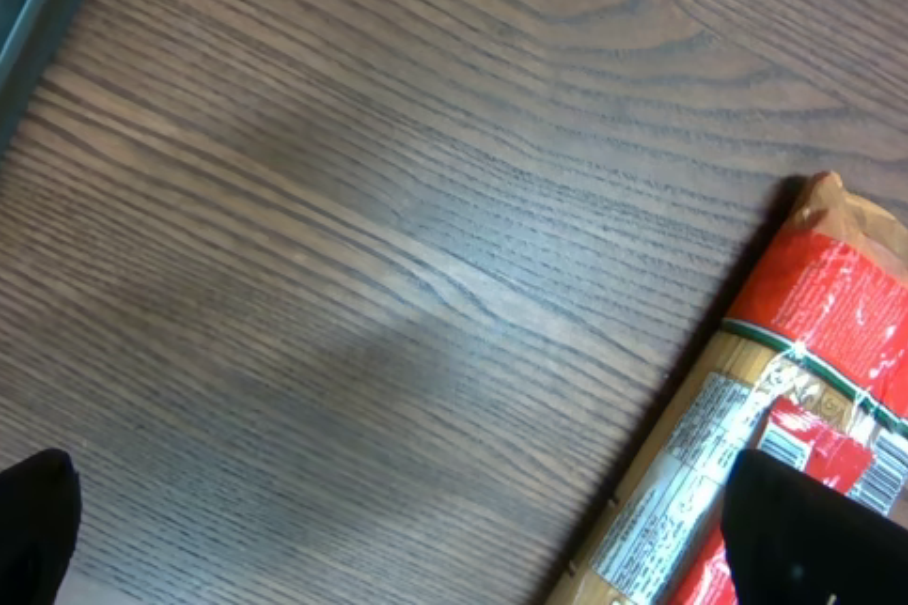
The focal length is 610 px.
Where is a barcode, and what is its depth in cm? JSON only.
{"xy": [779, 438], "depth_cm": 19.7}
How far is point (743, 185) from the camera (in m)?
0.23
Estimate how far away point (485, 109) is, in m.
0.23
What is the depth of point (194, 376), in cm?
21.9
